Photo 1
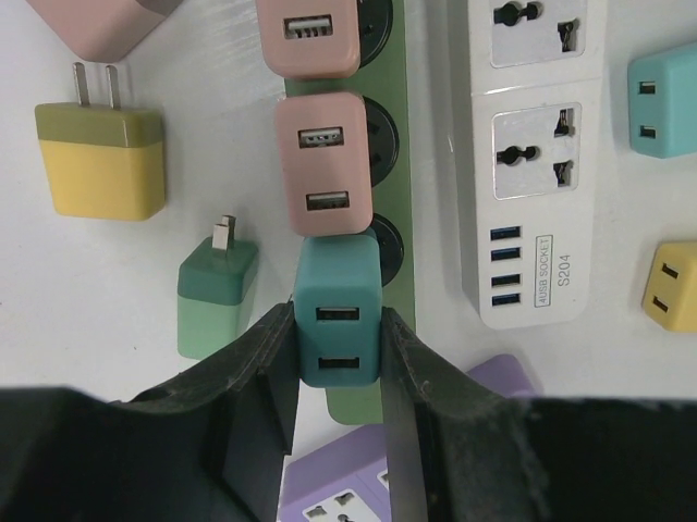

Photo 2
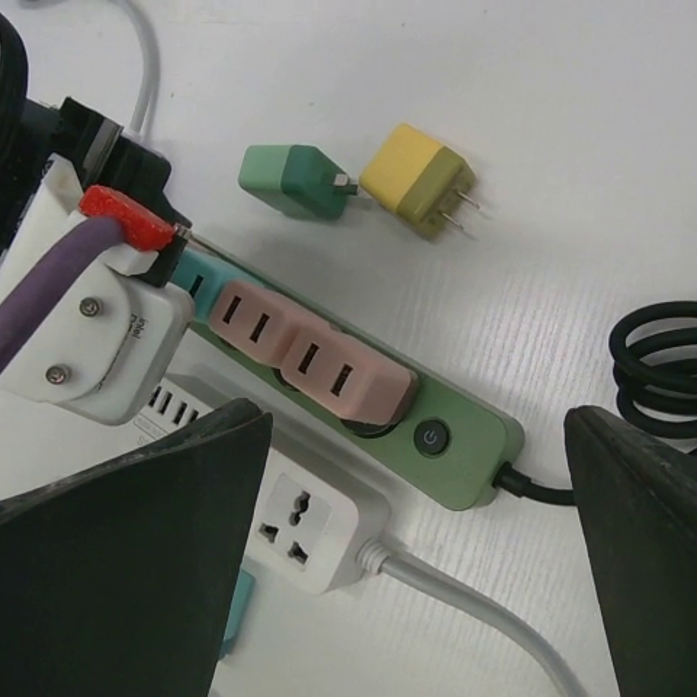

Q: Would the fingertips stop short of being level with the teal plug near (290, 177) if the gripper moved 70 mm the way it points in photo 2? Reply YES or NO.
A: YES.
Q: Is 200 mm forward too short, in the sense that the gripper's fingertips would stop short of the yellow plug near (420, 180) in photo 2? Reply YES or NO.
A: NO.
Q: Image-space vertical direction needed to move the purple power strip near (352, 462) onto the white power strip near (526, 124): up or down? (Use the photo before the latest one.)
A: up
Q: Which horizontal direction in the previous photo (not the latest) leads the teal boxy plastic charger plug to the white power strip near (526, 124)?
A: left
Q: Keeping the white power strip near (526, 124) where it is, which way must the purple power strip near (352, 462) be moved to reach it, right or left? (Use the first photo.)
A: right
